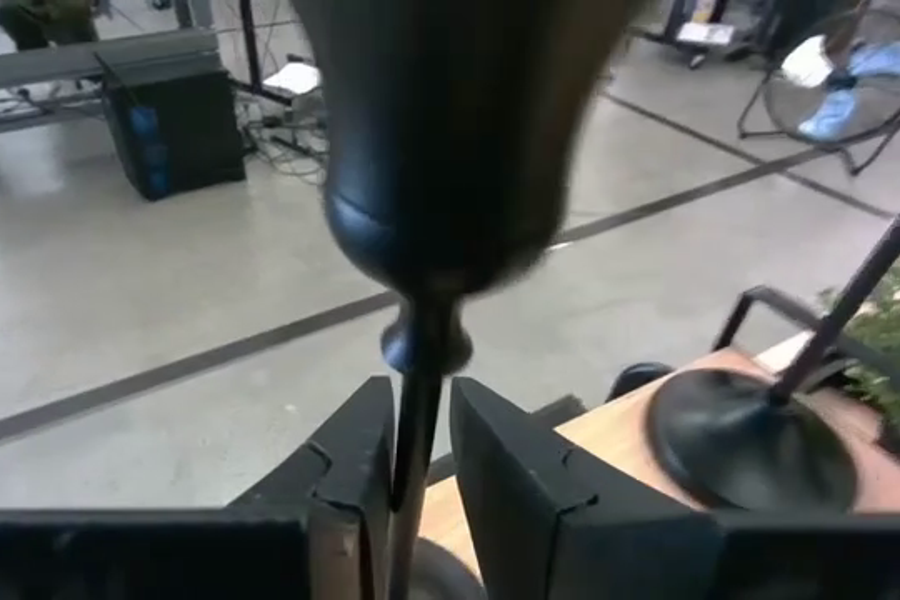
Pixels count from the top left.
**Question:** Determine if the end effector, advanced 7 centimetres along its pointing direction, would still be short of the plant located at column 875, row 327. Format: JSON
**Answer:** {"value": true}

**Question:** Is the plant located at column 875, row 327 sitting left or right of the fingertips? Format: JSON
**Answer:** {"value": "right"}

